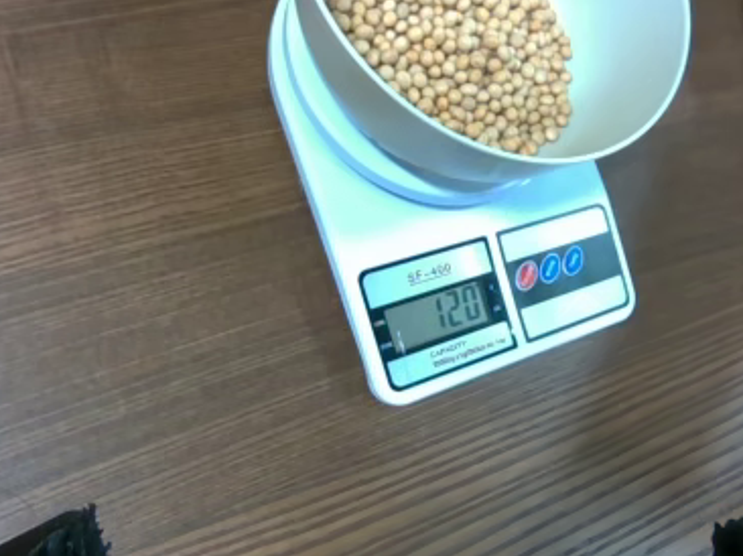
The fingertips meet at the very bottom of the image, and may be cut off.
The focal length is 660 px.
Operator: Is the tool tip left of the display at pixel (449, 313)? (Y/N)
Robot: Y.
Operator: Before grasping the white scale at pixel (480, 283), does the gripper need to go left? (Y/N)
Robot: N.
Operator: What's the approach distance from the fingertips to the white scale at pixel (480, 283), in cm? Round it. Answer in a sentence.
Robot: The forward offset of the white scale at pixel (480, 283) from the gripper's fingertips along the gripper's axis is 21 cm.
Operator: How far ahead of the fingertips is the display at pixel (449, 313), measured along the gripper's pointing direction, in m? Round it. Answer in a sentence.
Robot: The approach depth from the fingertips to the display at pixel (449, 313) is about 0.20 m.
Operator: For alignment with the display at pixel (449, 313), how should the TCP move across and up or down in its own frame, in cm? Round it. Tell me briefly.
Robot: The gripper should go 1 cm right and 6 cm down.
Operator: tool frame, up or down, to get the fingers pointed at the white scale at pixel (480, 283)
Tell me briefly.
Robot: It's down.
